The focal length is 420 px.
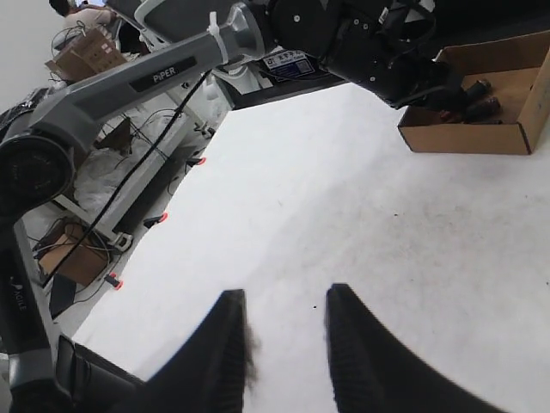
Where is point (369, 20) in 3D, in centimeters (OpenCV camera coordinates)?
(9.5, -17.4, 43.9)

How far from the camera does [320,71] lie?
912 mm

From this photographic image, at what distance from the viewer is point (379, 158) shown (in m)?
0.62

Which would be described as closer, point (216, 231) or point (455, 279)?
point (455, 279)

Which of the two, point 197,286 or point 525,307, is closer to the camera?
point 525,307

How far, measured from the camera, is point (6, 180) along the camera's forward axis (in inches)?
15.03

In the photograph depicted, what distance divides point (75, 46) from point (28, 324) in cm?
236.5

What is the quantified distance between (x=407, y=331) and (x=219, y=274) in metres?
0.32

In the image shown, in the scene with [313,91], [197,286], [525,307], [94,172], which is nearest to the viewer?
[525,307]

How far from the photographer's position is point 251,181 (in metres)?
0.79

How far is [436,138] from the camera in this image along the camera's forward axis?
0.53 meters

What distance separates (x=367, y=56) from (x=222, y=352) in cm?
42.5

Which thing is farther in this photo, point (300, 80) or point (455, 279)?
point (300, 80)

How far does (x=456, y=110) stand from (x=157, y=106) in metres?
2.86

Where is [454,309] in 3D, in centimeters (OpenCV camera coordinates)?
(17.2, 11.8, 41.5)

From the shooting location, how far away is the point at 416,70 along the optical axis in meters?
0.48

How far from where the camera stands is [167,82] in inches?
17.19

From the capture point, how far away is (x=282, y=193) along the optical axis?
0.70 m

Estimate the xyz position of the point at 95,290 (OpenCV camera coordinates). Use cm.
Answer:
(-106.6, 59.5, 248.2)

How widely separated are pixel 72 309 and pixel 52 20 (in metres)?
2.26

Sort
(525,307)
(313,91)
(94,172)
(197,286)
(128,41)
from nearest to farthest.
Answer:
1. (525,307)
2. (197,286)
3. (313,91)
4. (94,172)
5. (128,41)

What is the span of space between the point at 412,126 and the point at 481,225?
0.18 m

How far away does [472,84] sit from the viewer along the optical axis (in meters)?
0.60
